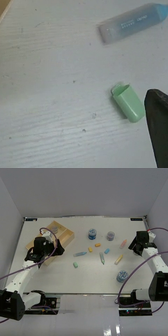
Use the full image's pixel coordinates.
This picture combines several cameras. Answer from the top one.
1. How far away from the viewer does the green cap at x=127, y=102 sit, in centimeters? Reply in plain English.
The green cap at x=127, y=102 is at a depth of 30.4 cm.
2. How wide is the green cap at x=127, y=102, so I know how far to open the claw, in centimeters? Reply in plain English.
Width-wise, the green cap at x=127, y=102 comes in at 2.5 cm.
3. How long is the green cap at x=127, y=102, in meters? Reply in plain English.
The longest measurement of the green cap at x=127, y=102 is around 0.048 m.
